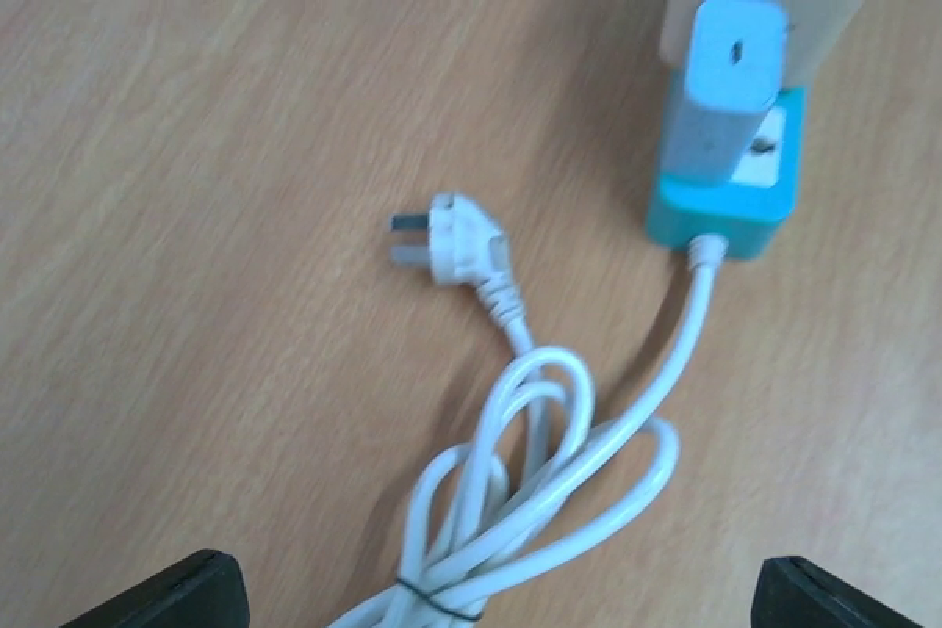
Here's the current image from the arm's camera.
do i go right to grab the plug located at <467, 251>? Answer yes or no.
No.
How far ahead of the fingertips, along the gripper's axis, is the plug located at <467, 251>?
Approx. 15.2 centimetres.
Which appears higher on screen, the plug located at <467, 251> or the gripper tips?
The plug located at <467, 251>.
